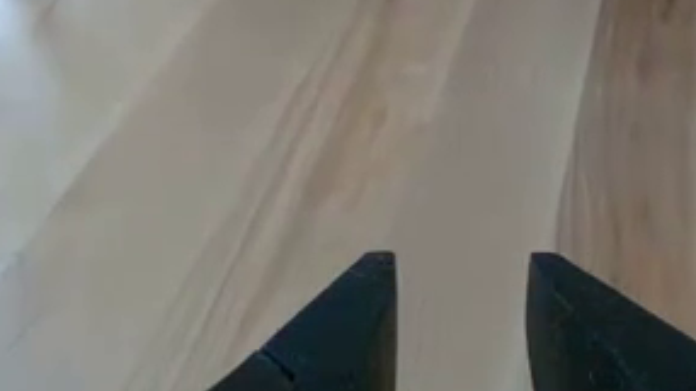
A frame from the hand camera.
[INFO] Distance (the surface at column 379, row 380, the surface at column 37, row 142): 191 mm
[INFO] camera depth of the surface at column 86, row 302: 205 mm
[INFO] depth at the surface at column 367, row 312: 85 mm
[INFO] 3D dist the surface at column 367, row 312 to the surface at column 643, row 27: 221 mm
